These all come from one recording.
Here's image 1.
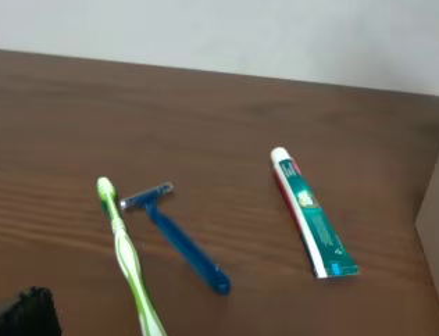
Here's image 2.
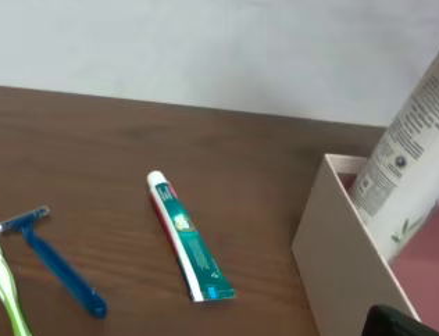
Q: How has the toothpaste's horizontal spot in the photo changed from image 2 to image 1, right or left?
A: right
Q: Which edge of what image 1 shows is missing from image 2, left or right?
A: left
